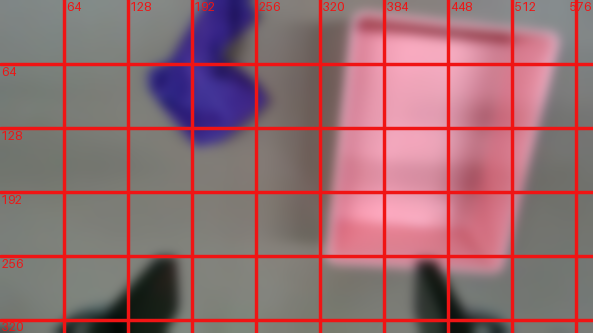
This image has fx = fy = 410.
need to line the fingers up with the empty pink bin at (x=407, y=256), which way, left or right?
Right
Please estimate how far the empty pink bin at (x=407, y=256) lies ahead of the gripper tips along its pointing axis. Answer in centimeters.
~37 centimetres
